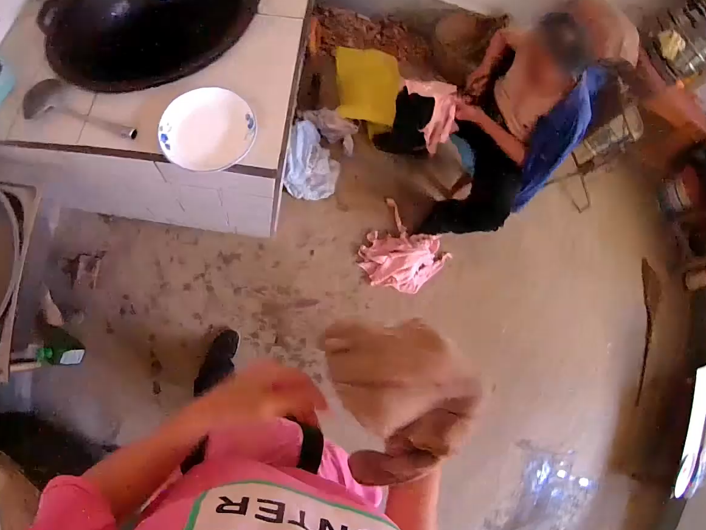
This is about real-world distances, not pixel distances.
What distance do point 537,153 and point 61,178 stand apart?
1622 millimetres

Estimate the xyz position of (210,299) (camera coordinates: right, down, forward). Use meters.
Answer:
(-0.490, 0.129, 1.226)

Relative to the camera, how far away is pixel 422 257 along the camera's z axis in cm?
137.0

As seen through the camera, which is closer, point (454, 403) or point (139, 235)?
point (454, 403)

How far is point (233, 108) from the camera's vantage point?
2.167 ft

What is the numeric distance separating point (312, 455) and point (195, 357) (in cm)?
88.3

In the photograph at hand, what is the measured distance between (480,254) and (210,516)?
1.463 meters

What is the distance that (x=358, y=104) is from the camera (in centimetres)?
146.8

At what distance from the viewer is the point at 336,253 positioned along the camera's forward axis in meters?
1.337

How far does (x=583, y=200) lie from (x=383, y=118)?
3.411ft

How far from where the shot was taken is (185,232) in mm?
1223

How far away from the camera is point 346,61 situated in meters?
1.454

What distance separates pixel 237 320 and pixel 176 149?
732 millimetres

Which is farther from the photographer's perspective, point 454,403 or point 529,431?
point 529,431

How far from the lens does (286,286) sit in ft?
4.210

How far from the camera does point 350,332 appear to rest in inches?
14.75

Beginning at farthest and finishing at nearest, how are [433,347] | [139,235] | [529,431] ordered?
1. [529,431]
2. [139,235]
3. [433,347]

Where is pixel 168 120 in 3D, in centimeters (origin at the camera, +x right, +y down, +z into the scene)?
(-35.7, -28.0, 62.6)

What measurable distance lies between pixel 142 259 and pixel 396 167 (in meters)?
1.041

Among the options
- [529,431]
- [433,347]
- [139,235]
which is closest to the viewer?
[433,347]

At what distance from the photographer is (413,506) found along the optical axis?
0.373m

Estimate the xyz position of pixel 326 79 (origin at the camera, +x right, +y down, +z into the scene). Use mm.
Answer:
(-89, -771, 1425)
